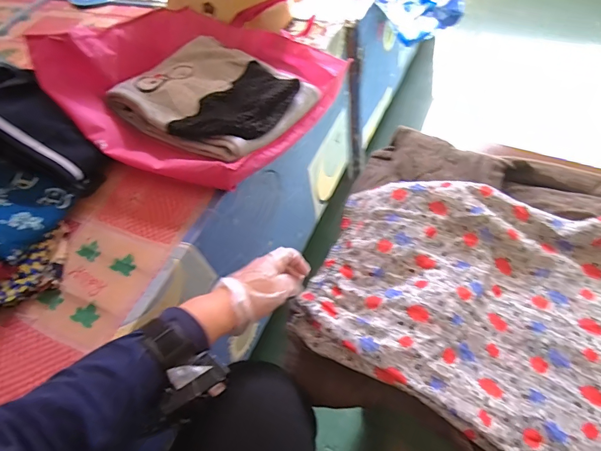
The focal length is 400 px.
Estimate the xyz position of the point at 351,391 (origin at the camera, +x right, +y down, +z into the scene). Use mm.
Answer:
(65, 213, 515)

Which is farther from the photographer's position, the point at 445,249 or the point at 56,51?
the point at 56,51

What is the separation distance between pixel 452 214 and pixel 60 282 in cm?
55.5

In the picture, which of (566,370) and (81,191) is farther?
(81,191)

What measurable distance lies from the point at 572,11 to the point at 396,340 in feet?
6.36

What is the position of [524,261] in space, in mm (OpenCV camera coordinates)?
(305, 50, 548)

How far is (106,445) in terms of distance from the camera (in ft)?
1.10

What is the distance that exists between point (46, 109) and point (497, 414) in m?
0.75

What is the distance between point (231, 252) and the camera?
2.298 feet

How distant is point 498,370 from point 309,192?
575 mm

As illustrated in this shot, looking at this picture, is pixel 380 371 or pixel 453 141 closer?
pixel 380 371

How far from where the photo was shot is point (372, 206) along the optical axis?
583 mm

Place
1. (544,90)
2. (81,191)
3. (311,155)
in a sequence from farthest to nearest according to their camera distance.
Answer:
(544,90) > (311,155) > (81,191)

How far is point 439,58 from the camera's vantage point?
152.4 centimetres

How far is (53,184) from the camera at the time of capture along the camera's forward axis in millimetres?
597

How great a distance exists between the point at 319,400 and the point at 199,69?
606mm

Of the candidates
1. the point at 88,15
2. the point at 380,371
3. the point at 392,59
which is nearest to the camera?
the point at 380,371

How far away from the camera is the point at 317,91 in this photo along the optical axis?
0.70 metres

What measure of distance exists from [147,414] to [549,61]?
1788 mm

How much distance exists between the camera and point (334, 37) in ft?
2.84

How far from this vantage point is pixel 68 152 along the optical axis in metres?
0.64

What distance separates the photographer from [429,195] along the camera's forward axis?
57.3 cm

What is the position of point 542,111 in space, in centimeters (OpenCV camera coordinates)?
(82.4, -38.7, 136.8)
